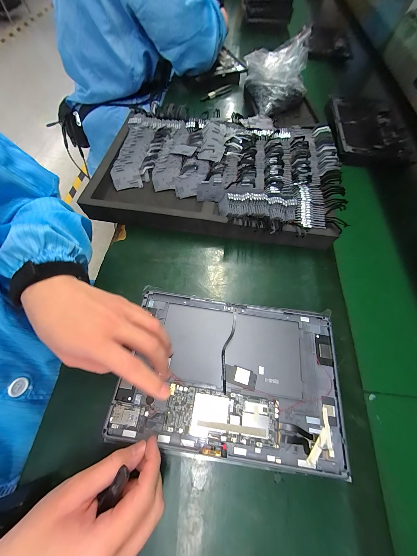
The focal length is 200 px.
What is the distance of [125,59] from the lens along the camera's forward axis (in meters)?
0.53

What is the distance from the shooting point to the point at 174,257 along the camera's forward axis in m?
0.34

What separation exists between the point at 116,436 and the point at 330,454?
0.733ft

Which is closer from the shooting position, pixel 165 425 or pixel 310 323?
pixel 165 425

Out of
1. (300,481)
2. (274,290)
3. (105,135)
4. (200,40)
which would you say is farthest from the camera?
(105,135)

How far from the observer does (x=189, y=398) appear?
229 millimetres

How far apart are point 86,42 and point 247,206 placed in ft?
2.01

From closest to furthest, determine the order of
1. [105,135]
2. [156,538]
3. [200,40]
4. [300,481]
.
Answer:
[156,538] < [300,481] < [200,40] < [105,135]

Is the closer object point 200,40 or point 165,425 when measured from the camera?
point 165,425

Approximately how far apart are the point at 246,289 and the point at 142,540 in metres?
0.27

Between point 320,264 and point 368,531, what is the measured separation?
0.31m

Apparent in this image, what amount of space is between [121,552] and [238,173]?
47.2 cm

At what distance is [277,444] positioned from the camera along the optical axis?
0.702 feet

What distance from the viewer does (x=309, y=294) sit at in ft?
1.04

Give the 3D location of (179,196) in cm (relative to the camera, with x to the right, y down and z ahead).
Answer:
(-5.4, -15.5, 38.6)

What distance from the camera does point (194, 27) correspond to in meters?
0.46

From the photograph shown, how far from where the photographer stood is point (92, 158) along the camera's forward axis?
815 millimetres

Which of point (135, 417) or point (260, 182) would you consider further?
point (260, 182)

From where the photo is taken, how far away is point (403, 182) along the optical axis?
0.51 metres

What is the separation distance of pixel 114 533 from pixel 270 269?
324 millimetres

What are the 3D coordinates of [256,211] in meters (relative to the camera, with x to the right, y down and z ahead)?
(0.080, -0.111, 0.340)

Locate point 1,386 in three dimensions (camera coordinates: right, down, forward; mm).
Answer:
(-223, 117, 219)

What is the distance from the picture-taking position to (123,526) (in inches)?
5.77
